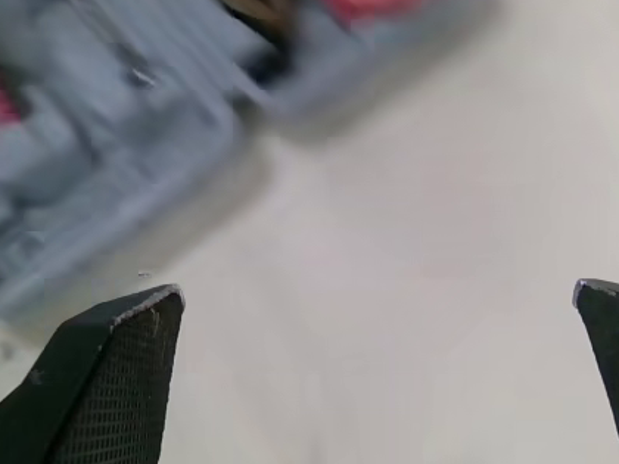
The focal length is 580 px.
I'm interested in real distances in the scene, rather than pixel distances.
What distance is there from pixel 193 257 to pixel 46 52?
0.360 ft

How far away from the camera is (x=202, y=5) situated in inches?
9.45

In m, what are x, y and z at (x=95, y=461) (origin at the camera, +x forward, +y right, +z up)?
(0.064, -0.024, -0.026)

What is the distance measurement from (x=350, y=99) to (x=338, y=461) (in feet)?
0.45

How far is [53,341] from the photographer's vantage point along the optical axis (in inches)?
2.83

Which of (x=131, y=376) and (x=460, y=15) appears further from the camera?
(x=460, y=15)

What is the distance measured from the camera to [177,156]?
21.9 cm

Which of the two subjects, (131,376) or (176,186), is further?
(176,186)

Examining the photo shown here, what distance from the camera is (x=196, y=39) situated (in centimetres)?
23.3

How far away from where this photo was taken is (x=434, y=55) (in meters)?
0.23

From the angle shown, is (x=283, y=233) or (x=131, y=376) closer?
(x=131, y=376)

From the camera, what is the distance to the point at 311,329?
7.96 inches

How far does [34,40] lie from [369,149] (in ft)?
0.48

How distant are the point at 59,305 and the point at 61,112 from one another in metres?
0.08

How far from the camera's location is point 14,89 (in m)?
0.24

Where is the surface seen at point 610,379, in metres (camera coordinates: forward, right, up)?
(0.088, 0.048, -0.023)

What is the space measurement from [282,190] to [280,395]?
0.08 metres

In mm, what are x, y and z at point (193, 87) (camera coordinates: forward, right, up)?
(224, -44, 55)

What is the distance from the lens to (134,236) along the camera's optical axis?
21.2cm

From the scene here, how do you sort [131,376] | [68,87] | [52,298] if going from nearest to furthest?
[131,376], [52,298], [68,87]

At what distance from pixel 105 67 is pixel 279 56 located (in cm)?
7.0

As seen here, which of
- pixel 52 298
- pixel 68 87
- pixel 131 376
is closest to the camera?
pixel 131 376

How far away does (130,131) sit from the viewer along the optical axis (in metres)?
0.23
